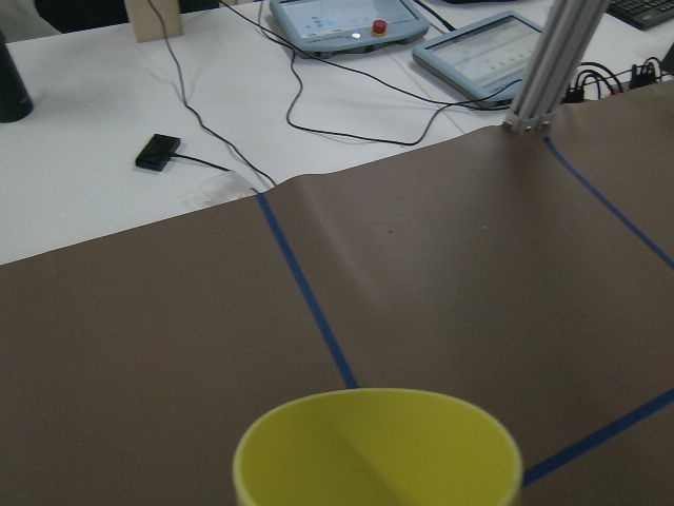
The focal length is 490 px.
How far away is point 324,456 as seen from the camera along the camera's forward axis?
16.0 cm

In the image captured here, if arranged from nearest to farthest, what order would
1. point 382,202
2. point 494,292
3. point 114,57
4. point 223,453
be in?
point 223,453, point 494,292, point 382,202, point 114,57

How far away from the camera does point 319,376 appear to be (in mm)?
455

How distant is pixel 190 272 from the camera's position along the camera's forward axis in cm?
51.9

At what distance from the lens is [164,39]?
3.261 ft

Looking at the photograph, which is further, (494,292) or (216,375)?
(494,292)

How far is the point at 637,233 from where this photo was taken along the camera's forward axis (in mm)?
590

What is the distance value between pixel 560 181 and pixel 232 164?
48.4 centimetres

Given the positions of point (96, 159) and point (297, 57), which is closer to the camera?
point (96, 159)

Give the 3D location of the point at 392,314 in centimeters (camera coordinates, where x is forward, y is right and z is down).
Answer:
(50.1, 5.7, 6.1)

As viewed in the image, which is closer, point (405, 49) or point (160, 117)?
point (160, 117)

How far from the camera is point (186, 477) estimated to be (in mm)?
395

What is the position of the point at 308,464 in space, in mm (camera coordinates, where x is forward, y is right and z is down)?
(154, -9, 66)

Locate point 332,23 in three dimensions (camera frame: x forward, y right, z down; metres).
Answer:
(0.993, -0.010, -0.470)

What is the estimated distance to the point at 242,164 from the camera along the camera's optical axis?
2.570 ft

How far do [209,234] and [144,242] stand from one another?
69 mm

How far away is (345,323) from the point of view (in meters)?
0.491

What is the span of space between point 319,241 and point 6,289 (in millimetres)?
324

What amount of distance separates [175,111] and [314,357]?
1.926 feet

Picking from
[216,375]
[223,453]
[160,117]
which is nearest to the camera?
[223,453]

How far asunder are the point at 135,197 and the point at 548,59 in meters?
0.595

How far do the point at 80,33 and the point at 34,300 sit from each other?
0.747 m

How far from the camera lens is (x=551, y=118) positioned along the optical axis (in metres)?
0.687
